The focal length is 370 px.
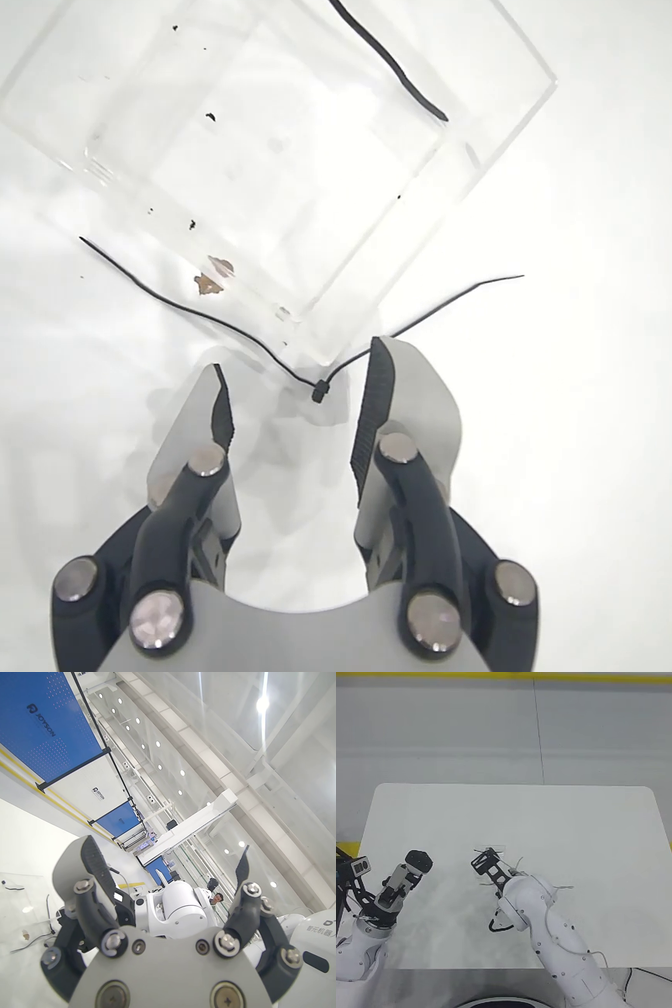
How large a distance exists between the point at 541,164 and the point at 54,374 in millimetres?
202

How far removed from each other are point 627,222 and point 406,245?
0.11 meters

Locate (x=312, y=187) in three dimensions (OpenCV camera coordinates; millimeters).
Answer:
(-9, -51, 128)

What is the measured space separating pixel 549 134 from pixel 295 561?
21.3 centimetres

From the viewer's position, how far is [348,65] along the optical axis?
12.1 centimetres

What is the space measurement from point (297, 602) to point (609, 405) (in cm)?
18.6

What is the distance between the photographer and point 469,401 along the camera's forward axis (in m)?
0.17

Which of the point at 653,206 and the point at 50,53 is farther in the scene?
the point at 653,206

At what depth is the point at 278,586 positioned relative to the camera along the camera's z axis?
16.9 cm

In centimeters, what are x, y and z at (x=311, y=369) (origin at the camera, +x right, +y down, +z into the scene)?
(-1.1, 1.4, 14.6)

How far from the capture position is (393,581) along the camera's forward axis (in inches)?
2.64

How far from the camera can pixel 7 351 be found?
0.12 meters

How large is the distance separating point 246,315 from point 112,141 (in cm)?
6.9

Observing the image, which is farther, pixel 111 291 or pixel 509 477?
pixel 509 477

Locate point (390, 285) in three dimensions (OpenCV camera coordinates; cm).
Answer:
(2.0, -1.9, 14.5)

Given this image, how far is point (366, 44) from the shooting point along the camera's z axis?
0.12 m

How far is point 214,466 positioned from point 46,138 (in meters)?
0.11

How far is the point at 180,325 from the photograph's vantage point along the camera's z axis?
128 millimetres

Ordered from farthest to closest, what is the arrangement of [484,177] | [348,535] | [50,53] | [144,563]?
[348,535] > [484,177] > [50,53] > [144,563]

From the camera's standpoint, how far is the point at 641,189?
0.17 meters

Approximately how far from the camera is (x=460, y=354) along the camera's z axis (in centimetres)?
16.3

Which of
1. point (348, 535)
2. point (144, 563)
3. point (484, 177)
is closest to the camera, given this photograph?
point (144, 563)

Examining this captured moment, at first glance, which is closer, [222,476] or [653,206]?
[222,476]
